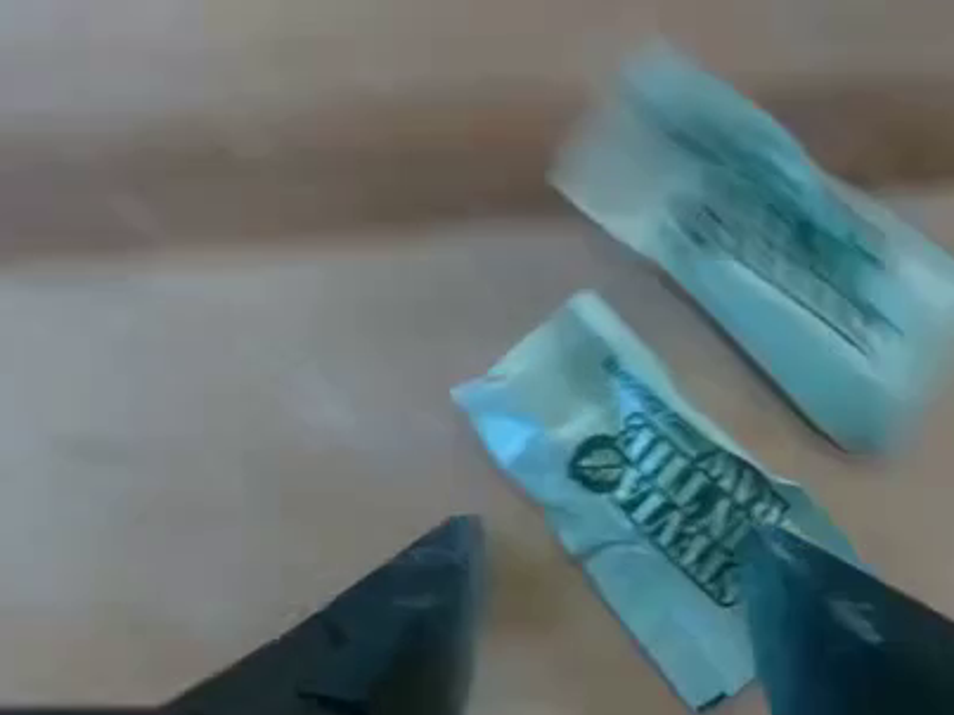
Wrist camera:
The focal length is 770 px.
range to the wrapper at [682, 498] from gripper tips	13 mm.
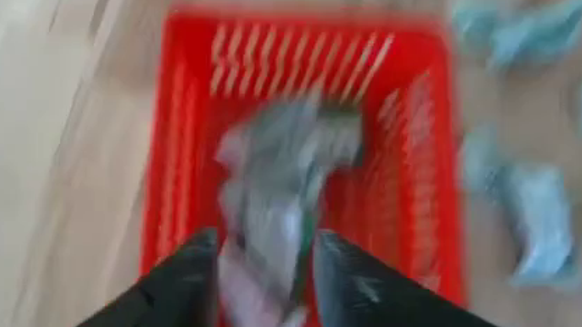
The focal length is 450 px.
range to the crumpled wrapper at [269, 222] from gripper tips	94 mm.
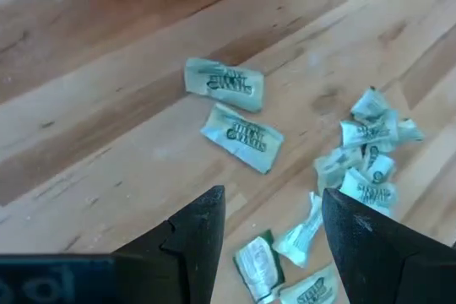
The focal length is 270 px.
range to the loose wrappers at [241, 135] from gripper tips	96 mm.
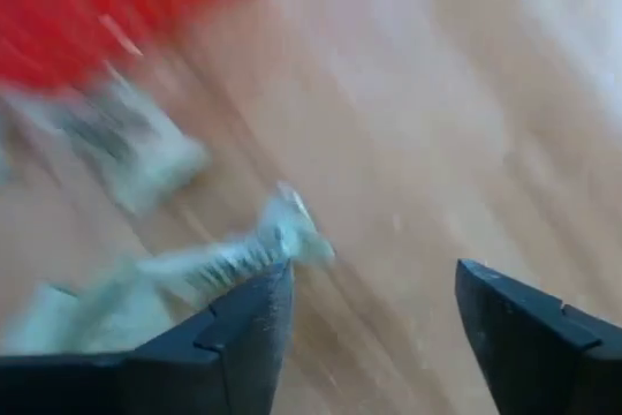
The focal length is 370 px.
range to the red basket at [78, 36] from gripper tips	138 mm.
